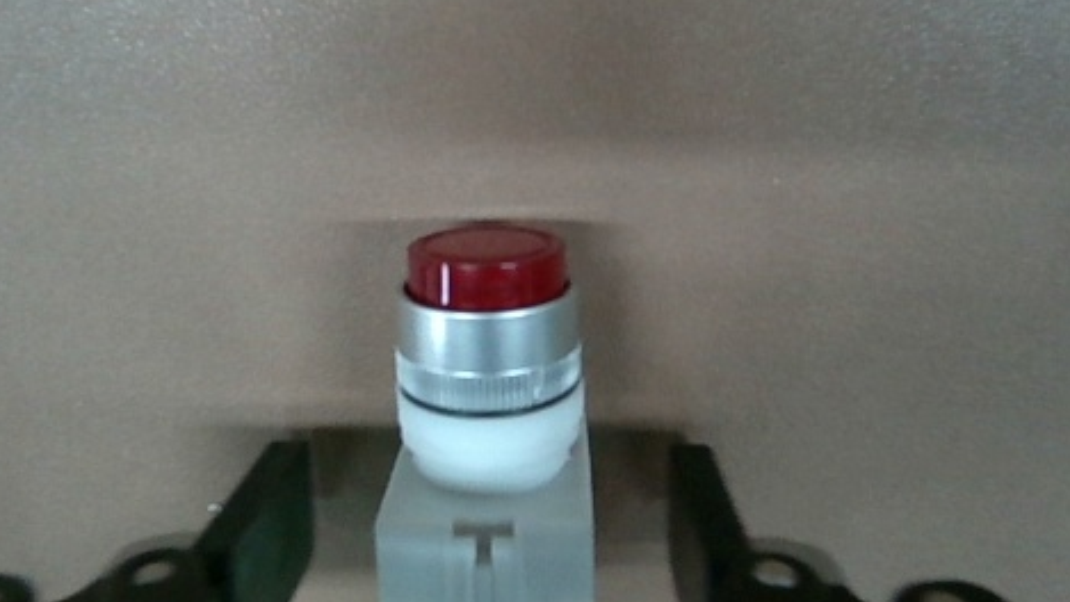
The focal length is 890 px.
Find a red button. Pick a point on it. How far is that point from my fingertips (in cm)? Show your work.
Where the fingertips would meet: at (487, 515), depth ≈ 16.4 cm
Red button: at (477, 267), depth ≈ 12.2 cm
Ahead = object depth - fingertip depth = 12.2 - 16.4 = -4.2 cm
Right of the fingertips ≈ 0.1 cm
Down from the fingertips ≈ -5.0 cm
Total distance = sqrt(ahead^2 + right^2 + down^2) = sqrt((-4.2)^2 + 0.1^2 + (-5.0)^2) = 6.5 cm
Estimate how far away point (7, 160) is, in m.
0.145
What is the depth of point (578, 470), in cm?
13.3
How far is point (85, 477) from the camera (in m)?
0.157
